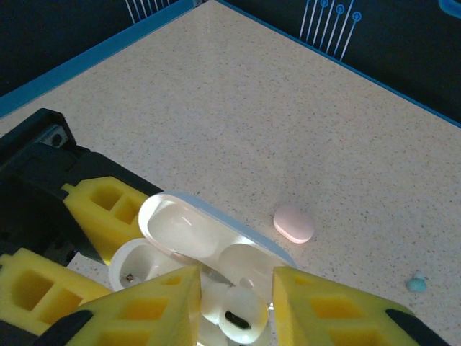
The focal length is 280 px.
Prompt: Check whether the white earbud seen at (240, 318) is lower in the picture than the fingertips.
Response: Yes.

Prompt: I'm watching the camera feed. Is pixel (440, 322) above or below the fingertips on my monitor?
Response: In the photo, pixel (440, 322) is below the fingertips.

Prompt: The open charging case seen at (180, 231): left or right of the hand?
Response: Left!

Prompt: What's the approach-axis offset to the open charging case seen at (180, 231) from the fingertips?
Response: The open charging case seen at (180, 231): 0.4 in.

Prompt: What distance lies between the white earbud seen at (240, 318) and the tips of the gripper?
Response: That's about 0.5 in.

